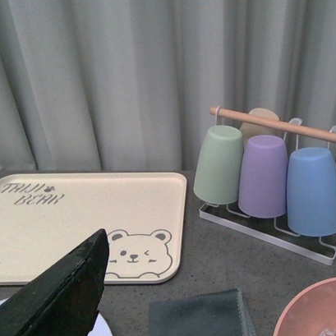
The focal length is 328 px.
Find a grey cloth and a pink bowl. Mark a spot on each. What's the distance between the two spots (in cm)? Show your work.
Grey cloth: at (197, 324), depth ≈ 38.0 cm
Pink bowl: at (333, 320), depth ≈ 34.2 cm
Gap in the image plane ≈ 14.7 cm
Depth gap = 38.0 - 34.2 = 3.8 cm
Distance = √(gap in the image plane² + depth gap²) = √(14.7² + 3.8²) = 15.2 cm
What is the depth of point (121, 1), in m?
0.533
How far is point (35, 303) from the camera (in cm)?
6.7
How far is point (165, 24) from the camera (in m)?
0.573
